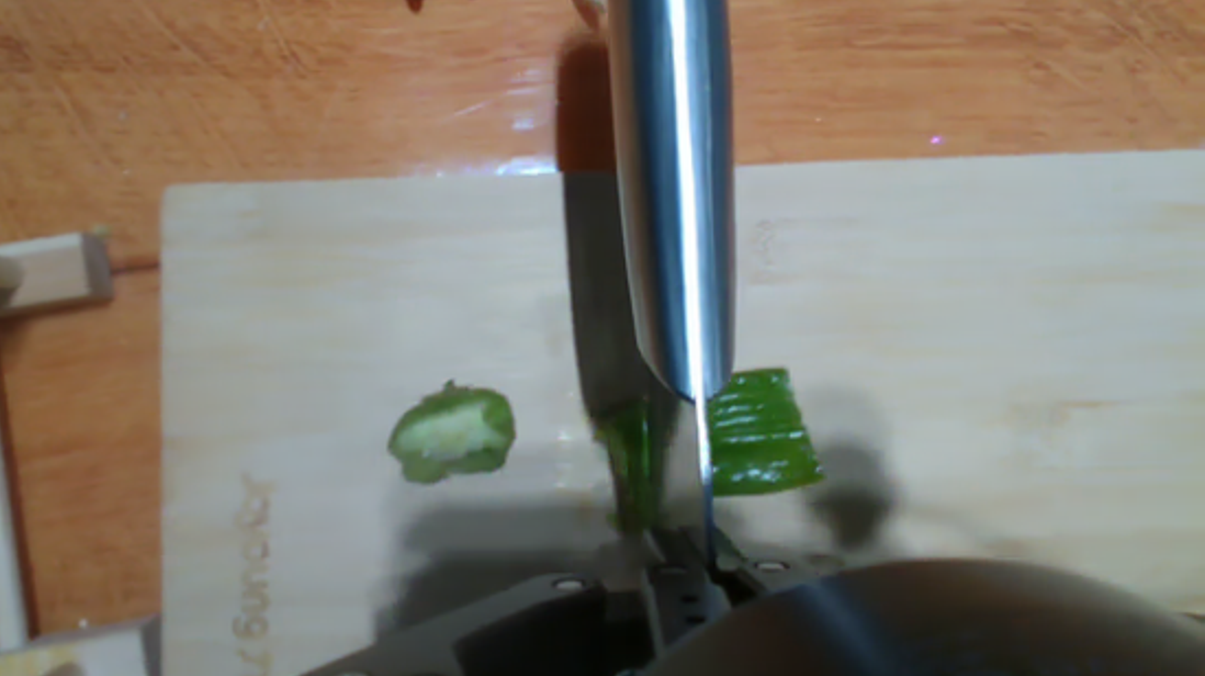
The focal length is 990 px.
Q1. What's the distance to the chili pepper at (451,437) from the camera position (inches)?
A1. 11.3

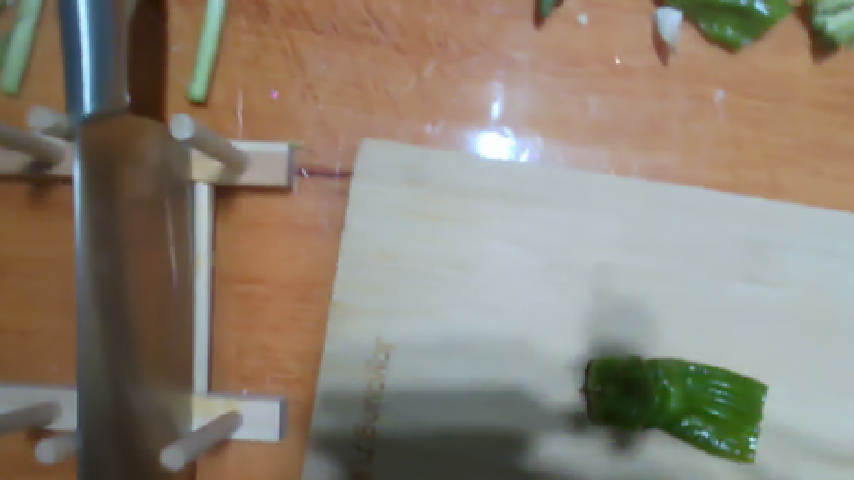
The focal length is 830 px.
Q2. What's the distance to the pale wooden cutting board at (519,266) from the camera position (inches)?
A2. 14.3

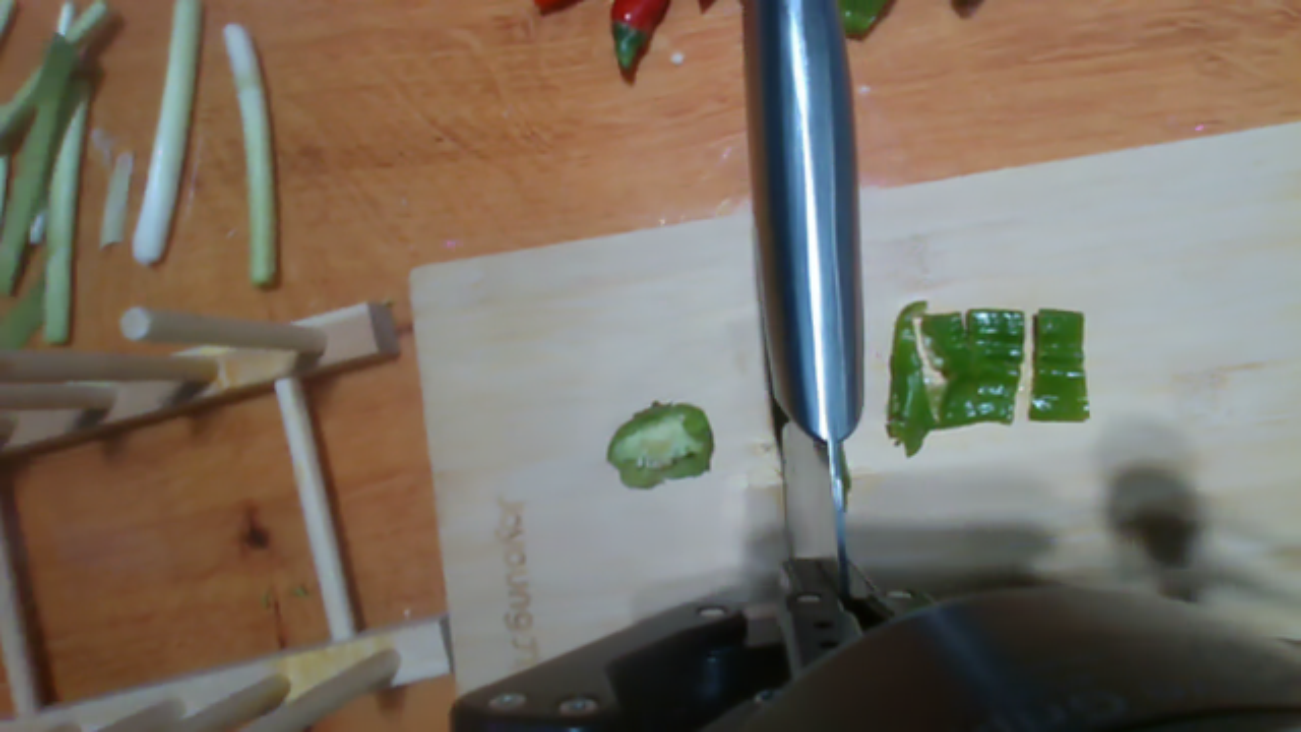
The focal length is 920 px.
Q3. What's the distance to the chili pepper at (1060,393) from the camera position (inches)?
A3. 11.6

